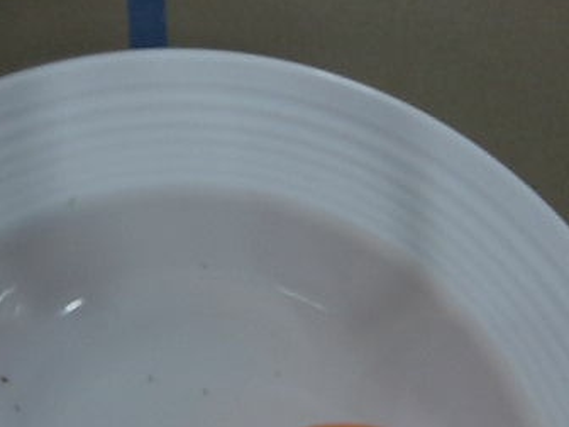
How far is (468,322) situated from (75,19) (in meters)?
0.125

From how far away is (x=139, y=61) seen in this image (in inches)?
6.62

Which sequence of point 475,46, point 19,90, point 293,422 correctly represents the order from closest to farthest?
point 19,90 < point 293,422 < point 475,46

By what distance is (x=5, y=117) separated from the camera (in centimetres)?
16.7

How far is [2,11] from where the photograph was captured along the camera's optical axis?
0.666 feet

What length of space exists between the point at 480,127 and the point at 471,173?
0.131ft

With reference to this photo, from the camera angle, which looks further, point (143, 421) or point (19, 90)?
point (143, 421)

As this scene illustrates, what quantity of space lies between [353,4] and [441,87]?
0.032 meters

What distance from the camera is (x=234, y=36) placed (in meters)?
0.207

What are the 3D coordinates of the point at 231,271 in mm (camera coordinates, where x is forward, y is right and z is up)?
(185, -13, -14)

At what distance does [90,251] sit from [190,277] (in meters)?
0.024

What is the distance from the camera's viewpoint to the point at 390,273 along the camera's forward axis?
0.177m

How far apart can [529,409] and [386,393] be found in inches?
1.26

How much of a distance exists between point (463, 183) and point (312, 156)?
0.033 meters

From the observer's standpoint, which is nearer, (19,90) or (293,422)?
(19,90)

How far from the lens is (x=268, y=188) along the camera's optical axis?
17.5cm

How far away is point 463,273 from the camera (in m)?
0.174

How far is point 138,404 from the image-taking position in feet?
0.619

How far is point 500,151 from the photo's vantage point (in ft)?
0.682

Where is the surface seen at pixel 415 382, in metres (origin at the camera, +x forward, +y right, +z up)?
(0.184, 0.030, -0.039)

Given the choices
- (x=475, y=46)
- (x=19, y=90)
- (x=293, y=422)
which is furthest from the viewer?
(x=475, y=46)

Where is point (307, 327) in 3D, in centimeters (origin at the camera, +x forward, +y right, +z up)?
(18.8, 0.5, -2.7)
